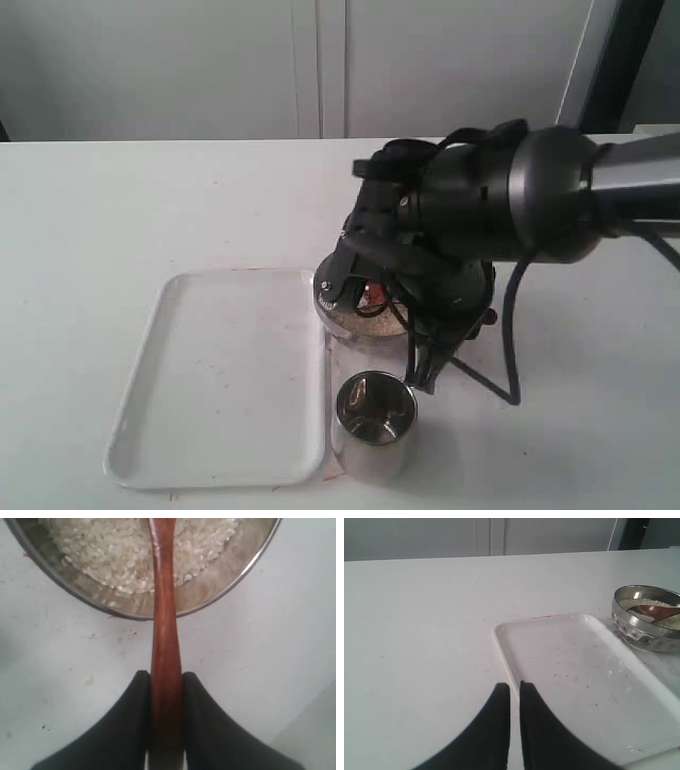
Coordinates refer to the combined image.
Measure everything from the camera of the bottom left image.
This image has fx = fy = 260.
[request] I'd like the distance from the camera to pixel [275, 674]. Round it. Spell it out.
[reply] thirty-eight centimetres
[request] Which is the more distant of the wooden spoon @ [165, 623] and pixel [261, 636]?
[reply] pixel [261, 636]
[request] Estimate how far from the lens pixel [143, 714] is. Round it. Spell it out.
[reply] nine centimetres
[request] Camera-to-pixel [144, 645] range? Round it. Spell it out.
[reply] twenty-three centimetres
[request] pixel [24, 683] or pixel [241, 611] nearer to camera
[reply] pixel [24, 683]
